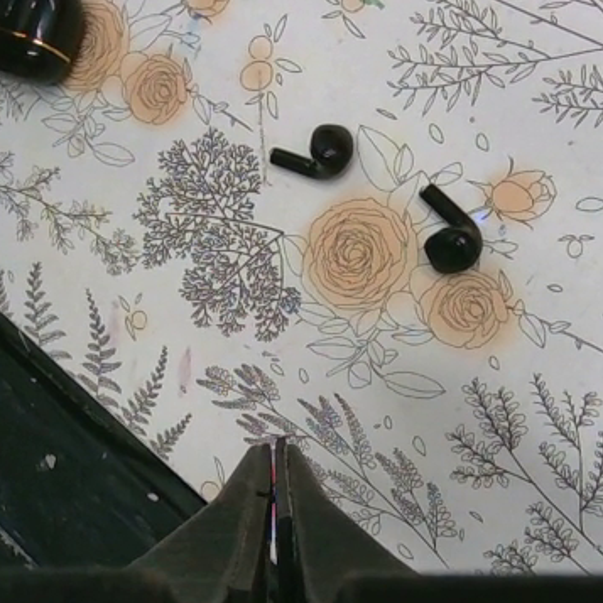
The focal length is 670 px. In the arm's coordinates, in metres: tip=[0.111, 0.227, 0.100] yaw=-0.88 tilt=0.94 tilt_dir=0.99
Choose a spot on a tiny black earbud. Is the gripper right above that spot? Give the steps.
Tiny black earbud: pixel (333, 141)
Spot straight below the gripper: (370, 433)
Gap right in the picture ≈ -0.010 m
Gap up in the picture ≈ 0.099 m
Picture right, in the arm's axes = (cos(yaw), sin(yaw)) = (cos(-0.88), sin(-0.88)) = (0.637, -0.771)
Picture up, in the arm's axes = (-sin(yaw), cos(yaw)) = (0.771, 0.637)
Move = gap right × picture right + gap up × picture up = -0.010 × (0.637, -0.771) + 0.099 × (0.771, 0.637) = (0.070, 0.071) m
Target = tip + move = (0.111, 0.227) + (0.070, 0.071) = (0.181, 0.298) m
Length of the move = √(0.070² + 0.071²) = 0.100 m
Lined up (within 0.02 m)? 0.100 ≥ 0.02, so no
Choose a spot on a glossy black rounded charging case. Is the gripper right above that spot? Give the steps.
Glossy black rounded charging case: pixel (21, 12)
Spot straight below the gripper: (370, 433)
Gap right in the picture ≈ -0.131 m
Gap up in the picture ≈ 0.160 m
Picture right, in the arm's axes = (cos(yaw), sin(yaw)) = (cos(-0.88), sin(-0.88)) = (0.637, -0.771)
Picture up, in the arm's axes = (-sin(yaw), cos(yaw)) = (0.771, 0.637)
Move = gap right × picture right + gap up × picture up = -0.131 × (0.637, -0.771) + 0.160 × (0.771, 0.637) = (0.040, 0.203) m
Target = tip + move = (0.111, 0.227) + (0.040, 0.203) = (0.151, 0.430) m
Length of the move = √(0.040² + 0.203²) = 0.207 m
Lined up (within 0.02 m)? 0.207 ≥ 0.02, so no
